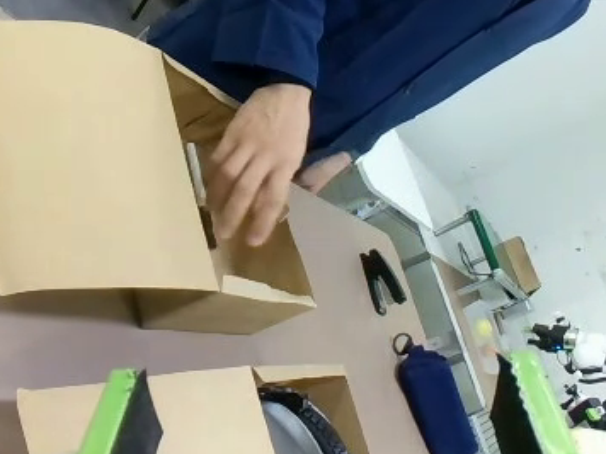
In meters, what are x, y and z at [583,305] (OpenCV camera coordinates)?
(1.586, 0.454, 3.245)

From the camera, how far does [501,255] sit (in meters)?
2.351

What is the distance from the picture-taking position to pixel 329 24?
2.529 feet

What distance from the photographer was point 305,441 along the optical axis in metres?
0.499

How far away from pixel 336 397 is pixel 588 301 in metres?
3.051

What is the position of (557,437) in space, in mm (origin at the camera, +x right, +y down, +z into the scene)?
(47, 40, 104)

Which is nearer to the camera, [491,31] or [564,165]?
[491,31]

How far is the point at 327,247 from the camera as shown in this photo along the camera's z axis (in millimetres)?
969

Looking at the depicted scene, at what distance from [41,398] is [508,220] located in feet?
11.701

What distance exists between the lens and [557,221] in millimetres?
3445

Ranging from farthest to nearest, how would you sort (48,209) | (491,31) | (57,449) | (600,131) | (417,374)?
(600,131) → (417,374) → (491,31) → (48,209) → (57,449)

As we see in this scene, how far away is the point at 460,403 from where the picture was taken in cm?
103.5

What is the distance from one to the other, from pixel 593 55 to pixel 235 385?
10.527 feet

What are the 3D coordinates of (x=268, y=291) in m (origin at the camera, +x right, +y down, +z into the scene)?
(-0.032, 0.059, 0.560)

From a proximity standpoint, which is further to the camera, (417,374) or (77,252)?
(417,374)

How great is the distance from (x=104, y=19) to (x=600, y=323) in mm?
2933

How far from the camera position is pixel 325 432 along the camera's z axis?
504mm

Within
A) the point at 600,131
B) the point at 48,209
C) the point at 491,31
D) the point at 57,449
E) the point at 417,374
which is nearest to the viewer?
the point at 57,449

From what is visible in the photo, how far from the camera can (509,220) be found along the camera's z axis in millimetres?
3611

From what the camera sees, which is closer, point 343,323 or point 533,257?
point 343,323

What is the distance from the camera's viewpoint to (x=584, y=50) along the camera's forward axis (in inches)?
117.20

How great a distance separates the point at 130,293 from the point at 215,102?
0.790 feet

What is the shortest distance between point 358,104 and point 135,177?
1.540ft
